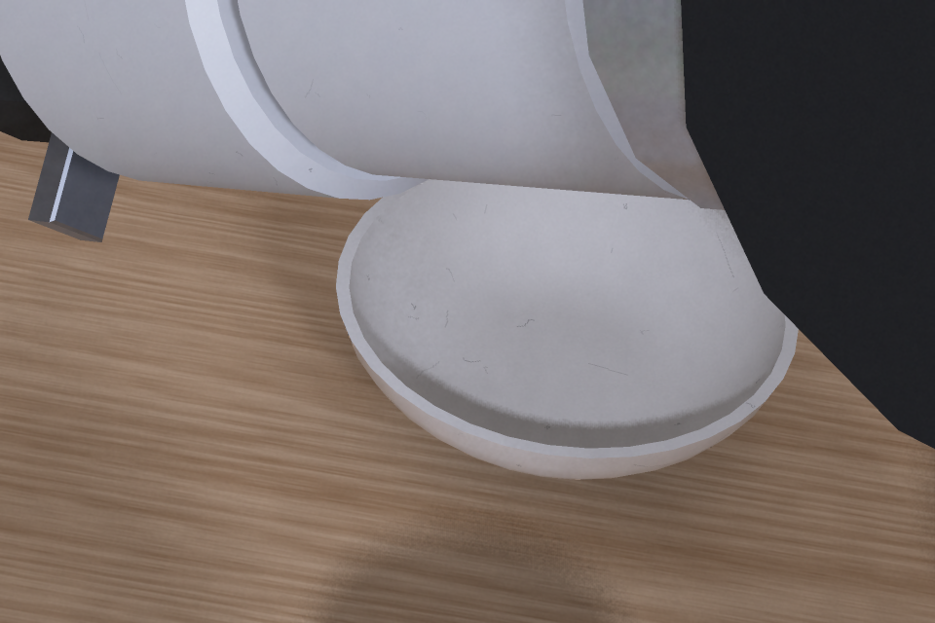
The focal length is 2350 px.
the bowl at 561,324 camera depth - 56.4 centimeters
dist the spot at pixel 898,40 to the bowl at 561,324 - 33.2 centimeters
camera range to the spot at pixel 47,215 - 36.2 centimeters
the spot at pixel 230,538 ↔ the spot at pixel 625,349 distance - 11.0 centimeters
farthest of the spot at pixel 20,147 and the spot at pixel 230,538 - the spot at pixel 20,147
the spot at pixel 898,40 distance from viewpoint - 23.3 centimeters
